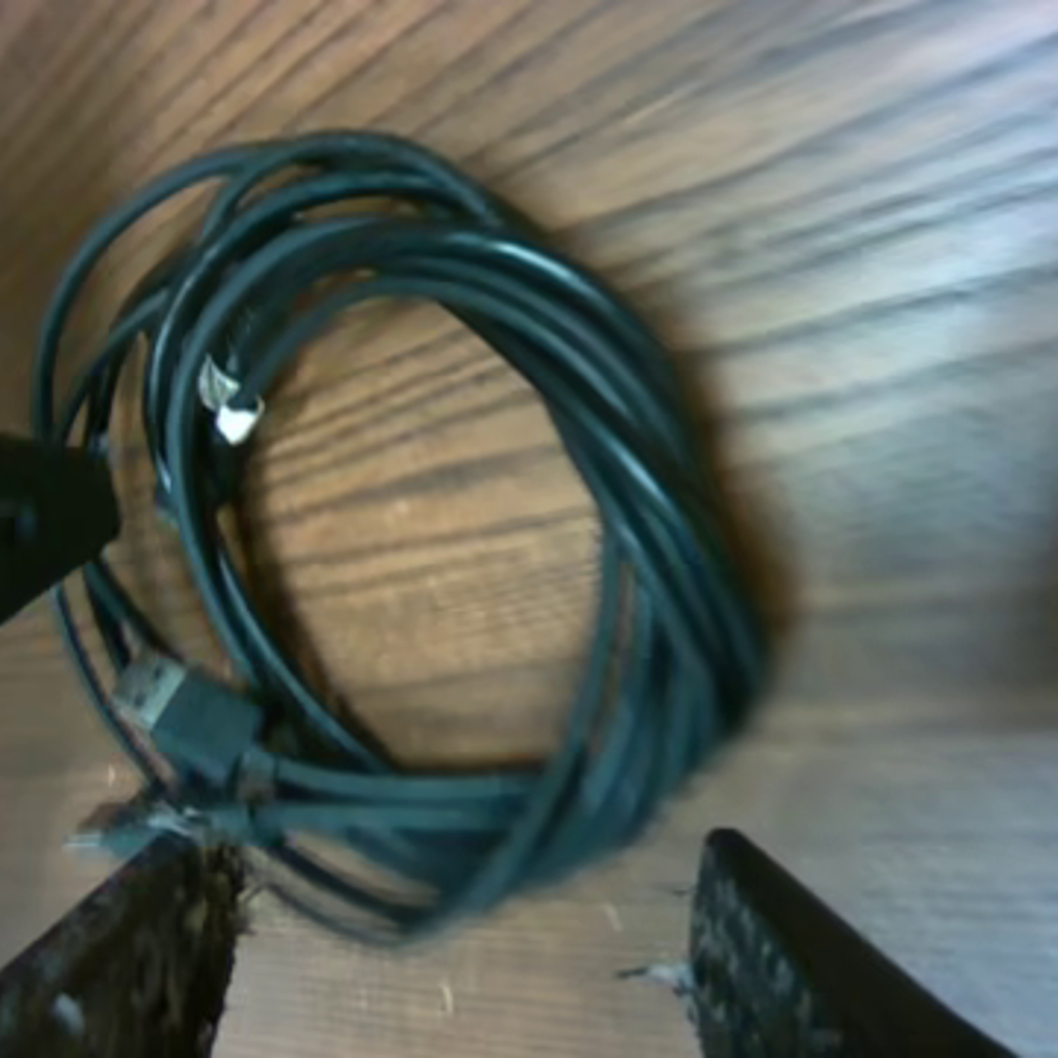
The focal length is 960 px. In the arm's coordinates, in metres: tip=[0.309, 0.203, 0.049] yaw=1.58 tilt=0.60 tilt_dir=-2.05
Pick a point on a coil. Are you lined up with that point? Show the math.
Coil: pixel (677, 574)
Going straight down, the gripper lands at: (647, 727)
Error right in the image ≈ 0.004 m
Error up in the image ≈ 0.023 m
Image right, in the arm's axes = (cos(yaw), sin(yaw)) = (cos(1.58), sin(1.58)) = (-0.009, 1.000)
Image up, in the arm's axes = (-sin(yaw), cos(yaw)) = (-1.000, -0.009)
Move = error right * image right + error up * image up = 0.004 * (-0.009, 1.000) + 0.023 * (-1.000, -0.009) = (-0.023, 0.004) m
New position = tip + move = (0.309, 0.203) + (-0.023, 0.004) = (0.286, 0.207) m
Distance to move = sqrt((-0.023)^2 + 0.004^2) = 0.023 m
Lined up (within 0.02 m)? 0.023 >= 0.02, so no
